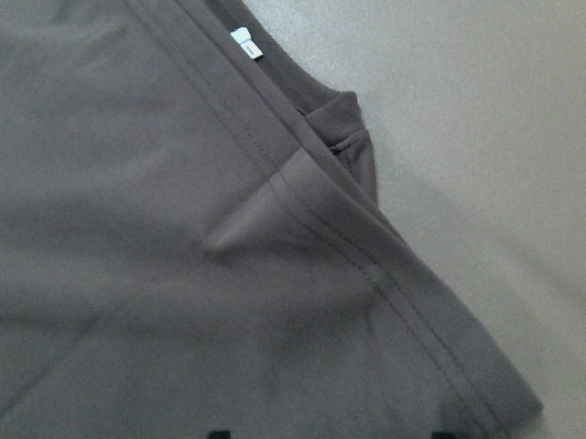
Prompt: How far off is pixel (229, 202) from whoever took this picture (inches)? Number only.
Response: 7.3

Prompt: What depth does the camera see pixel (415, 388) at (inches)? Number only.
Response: 6.0

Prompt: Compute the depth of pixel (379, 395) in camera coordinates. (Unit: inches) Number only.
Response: 6.1

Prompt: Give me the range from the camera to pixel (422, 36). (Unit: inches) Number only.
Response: 7.3

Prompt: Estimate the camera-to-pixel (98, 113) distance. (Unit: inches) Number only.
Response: 8.2

